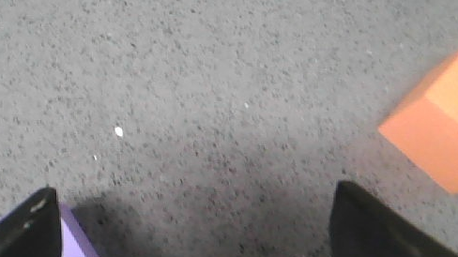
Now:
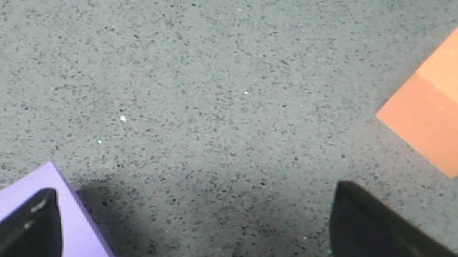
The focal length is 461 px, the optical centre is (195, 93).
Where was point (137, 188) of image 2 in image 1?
[134, 206]
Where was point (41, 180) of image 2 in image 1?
hidden
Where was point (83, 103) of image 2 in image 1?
[77, 117]
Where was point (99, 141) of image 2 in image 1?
[95, 156]
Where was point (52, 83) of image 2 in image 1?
[45, 96]
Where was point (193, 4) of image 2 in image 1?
[193, 10]
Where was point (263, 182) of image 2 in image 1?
[262, 199]
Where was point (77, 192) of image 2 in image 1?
[72, 211]
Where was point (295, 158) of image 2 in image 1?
[295, 174]
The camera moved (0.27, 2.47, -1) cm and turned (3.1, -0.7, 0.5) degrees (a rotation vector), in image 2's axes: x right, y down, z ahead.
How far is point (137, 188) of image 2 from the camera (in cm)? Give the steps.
In image 1: (134, 206)
Lens distortion: small
Corrected for the turn = (134, 206) rotated by (-3.1, 0.7, -0.5) degrees = (140, 233)
Parallax in y = 233 - 188 = 45 px
Pixels from centre = 233 - 93 = 140 px
Depth = (focal length * move down - pixels from centre * move ahead) / parallax = (461 * 2.47 - 140 * (-1)) / 45 = (1138.67 - (-140)) / 45 = 1278.67 / 45 = 28.4 cm
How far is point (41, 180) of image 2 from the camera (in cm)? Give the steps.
In image 1: hidden, so can't triangulate
Depth by eye: about 22.0 cm
